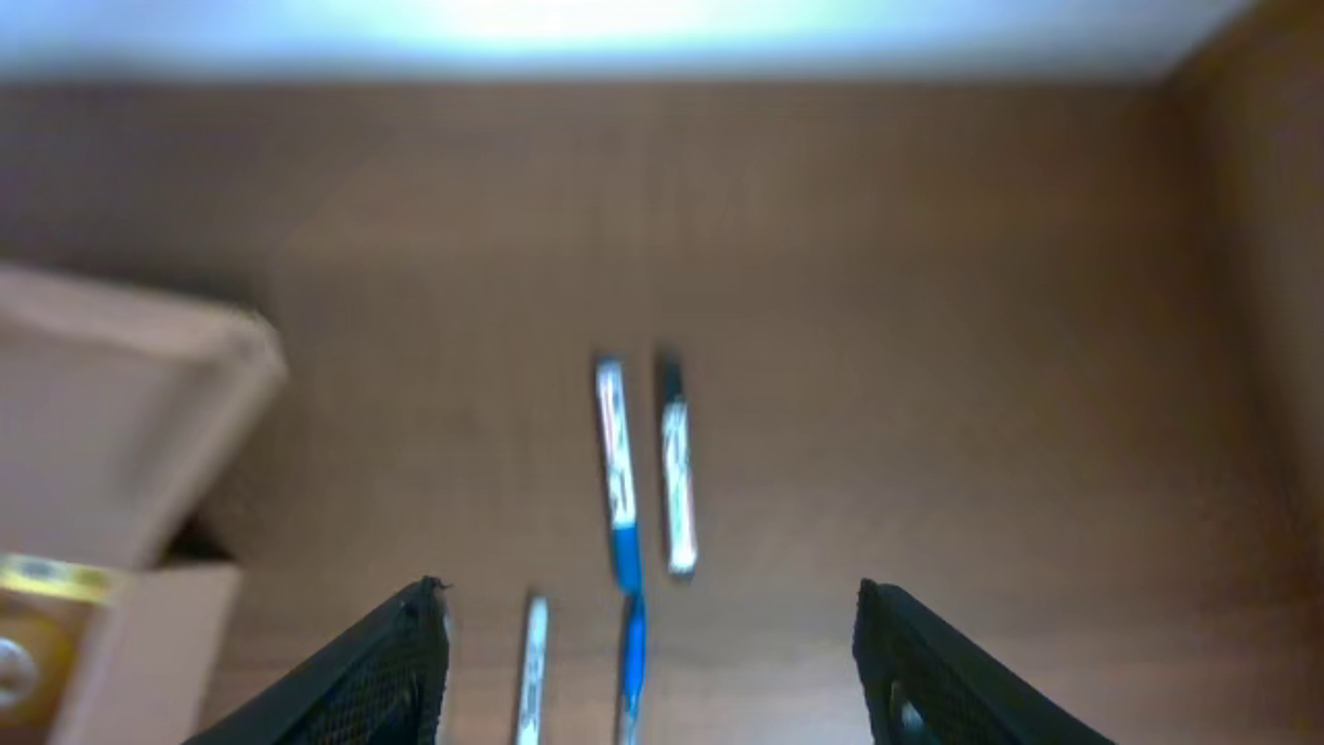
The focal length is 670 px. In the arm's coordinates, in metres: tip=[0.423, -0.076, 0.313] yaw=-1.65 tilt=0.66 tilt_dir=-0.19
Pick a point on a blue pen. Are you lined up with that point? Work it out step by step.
Blue pen: at (627, 559)
Going straight down, the gripper lands at: (614, 548)
Error right in the image ≈ 0.008 m
Error up in the image ≈ -0.006 m
Image right, in the arm's axes = (cos(yaw), sin(yaw)) = (cos(-1.65), sin(-1.65)) = (-0.079, -0.997)
Image up, in the arm's axes = (-sin(yaw), cos(yaw)) = (0.997, -0.079)
Move = error right × image right + error up × image up = 0.008 × (-0.079, -0.997) + (-0.006) × (0.997, -0.079) = (-0.007, -0.008) m
Target = tip + move = (0.423, -0.076) + (-0.007, -0.008) = (0.416, -0.084) m
Length of the move = √((-0.007)² + (-0.008)²) = 0.011 m
Lined up (within 0.02 m)? 0.011 < 0.02, so yes
